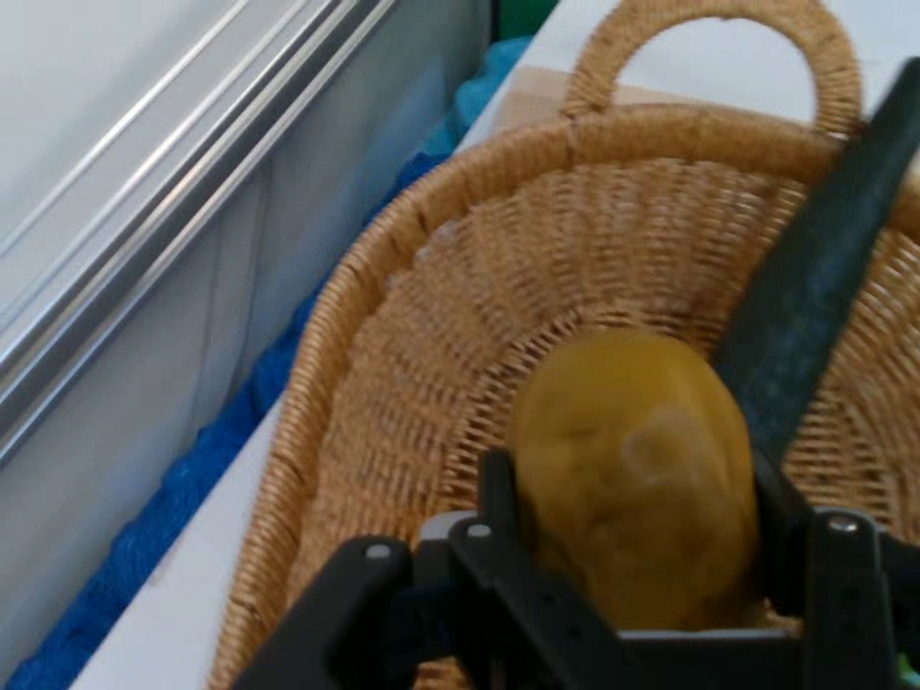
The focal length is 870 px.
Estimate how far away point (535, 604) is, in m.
0.11
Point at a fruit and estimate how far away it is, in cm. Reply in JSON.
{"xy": [636, 482], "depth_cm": 14.8}
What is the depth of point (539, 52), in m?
0.47
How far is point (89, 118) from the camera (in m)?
0.43
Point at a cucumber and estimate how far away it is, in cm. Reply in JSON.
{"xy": [818, 289], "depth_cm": 29.1}
